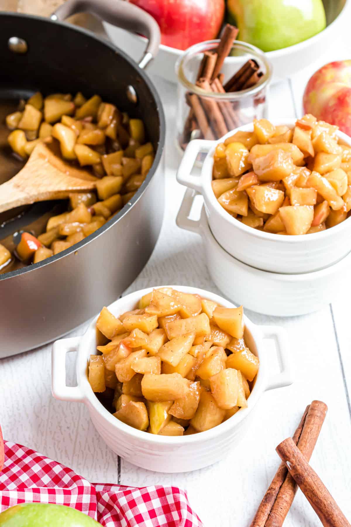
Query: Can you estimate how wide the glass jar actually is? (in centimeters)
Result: 7.3
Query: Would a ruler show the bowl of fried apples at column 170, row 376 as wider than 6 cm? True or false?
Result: true
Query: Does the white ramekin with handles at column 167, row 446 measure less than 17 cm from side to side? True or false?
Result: true
